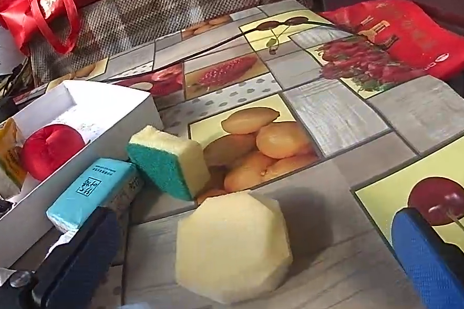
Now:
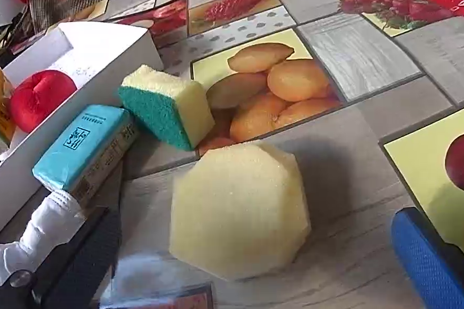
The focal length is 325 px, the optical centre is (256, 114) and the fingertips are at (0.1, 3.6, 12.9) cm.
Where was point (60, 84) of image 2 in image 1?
[70, 137]
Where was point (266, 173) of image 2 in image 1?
[256, 215]
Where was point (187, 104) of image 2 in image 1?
[188, 160]
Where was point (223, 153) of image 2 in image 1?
[219, 200]
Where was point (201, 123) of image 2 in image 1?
[199, 177]
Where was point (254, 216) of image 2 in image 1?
[246, 249]
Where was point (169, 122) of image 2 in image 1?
[172, 175]
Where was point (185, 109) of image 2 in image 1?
[186, 164]
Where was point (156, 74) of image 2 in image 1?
[160, 134]
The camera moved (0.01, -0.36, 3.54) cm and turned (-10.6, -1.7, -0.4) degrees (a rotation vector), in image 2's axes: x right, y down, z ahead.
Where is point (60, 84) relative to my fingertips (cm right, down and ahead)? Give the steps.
In image 1: (70, 137)
Lens distortion: too large to triangulate
Estimated depth ~ 24.5 cm
Right of the camera ~ -17.1 cm
Down from the camera ~ -2.7 cm
From the fingertips = (right, down, depth) - fingertips = (-17.1, -2.7, 24.5) - (0.1, 3.6, 12.9) = (-17.2, -6.3, 11.6) cm
Between the fingers? no
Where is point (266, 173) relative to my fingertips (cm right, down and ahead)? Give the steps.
In image 1: (256, 215)
Lens distortion: too large to triangulate
Estimated depth ~ 13.8 cm
Right of the camera = (x - centre x) * depth / focal length = (266 - 256) * 13.8 / 325 = 0.4 cm
Down from the camera = (y - centre y) * depth / focal length = (173 - 114) * 13.8 / 325 = 2.5 cm
From the fingertips = (right, down, depth) - fingertips = (0.4, 2.5, 13.8) - (0.1, 3.6, 12.9) = (0.3, -1.1, 0.9) cm
Between the fingers? maybe
